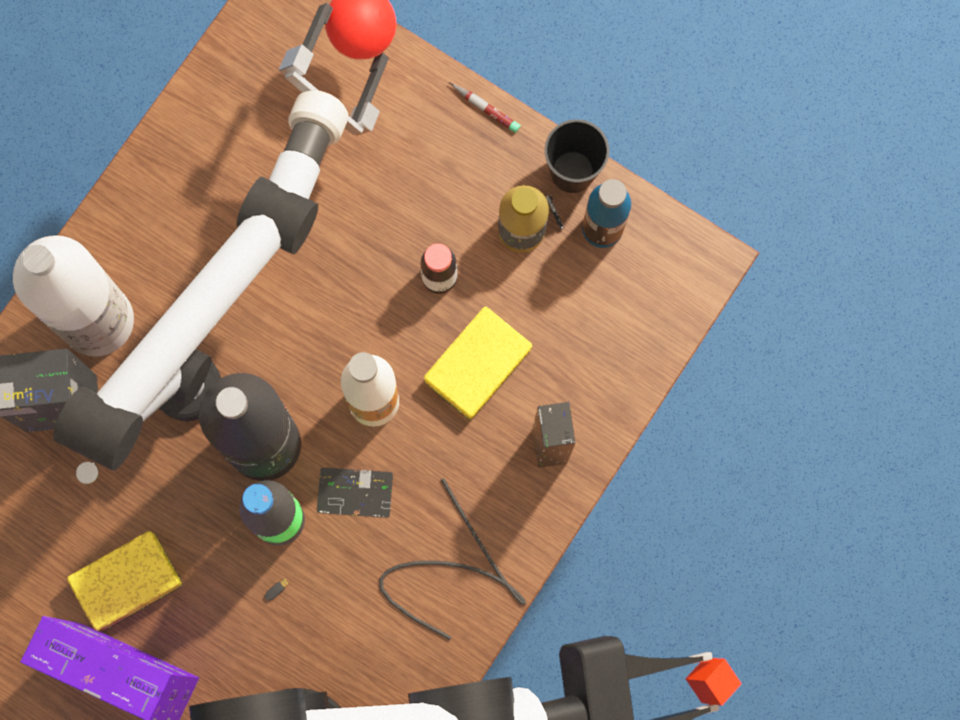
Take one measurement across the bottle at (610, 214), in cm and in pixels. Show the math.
Physical size: about 4.8 cm
Edges: (587, 206), (626, 220)
Size in pixels = sqrt((626 - 587)^2 + (220 - 206)^2) = 41 px
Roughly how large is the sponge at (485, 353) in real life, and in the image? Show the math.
Physical size: about 11.5 cm
Edges: (446, 399), (509, 326)
Size in pixels = sqrt((509 - 446)^2 + (399 - 326)^2) = 96 px
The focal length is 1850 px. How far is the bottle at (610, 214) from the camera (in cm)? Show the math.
Distance = focal length * physical size / size in pixels = 1850 * 4.8 / 41 = 216.6 cm
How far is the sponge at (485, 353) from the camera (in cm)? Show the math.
Distance = focal length * physical size / size in pixels = 1850 * 11.5 / 96 = 221.6 cm
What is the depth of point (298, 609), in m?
2.151
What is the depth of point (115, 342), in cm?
217.7
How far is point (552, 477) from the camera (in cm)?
218.1
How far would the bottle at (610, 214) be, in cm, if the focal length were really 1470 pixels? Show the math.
Distance = focal length * physical size / size in pixels = 1470 * 4.8 / 41 = 172.1 cm
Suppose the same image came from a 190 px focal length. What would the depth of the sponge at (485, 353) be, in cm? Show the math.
Distance = focal length * physical size / size in pixels = 190 * 11.5 / 96 = 22.8 cm
